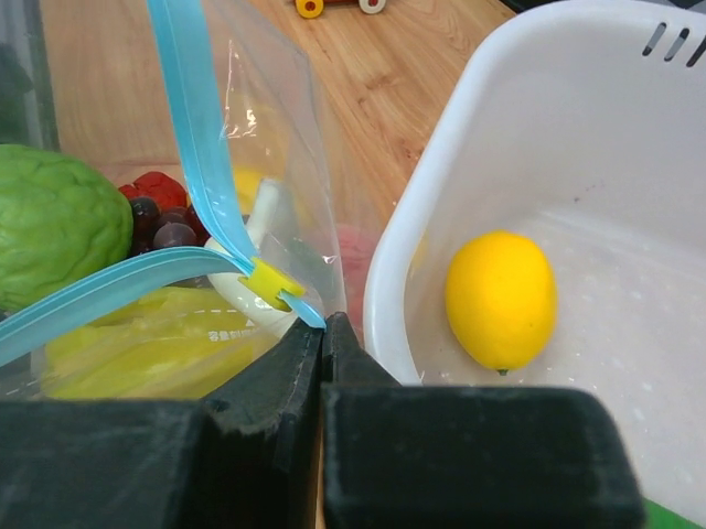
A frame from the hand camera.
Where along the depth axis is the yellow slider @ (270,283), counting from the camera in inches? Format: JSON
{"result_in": 4.9}
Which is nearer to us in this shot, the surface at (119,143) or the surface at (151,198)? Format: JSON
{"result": "surface at (151,198)"}
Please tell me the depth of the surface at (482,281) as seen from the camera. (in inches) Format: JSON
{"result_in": 10.7}
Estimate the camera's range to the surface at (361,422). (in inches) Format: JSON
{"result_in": 1.3}
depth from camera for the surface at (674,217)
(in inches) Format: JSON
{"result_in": 13.0}
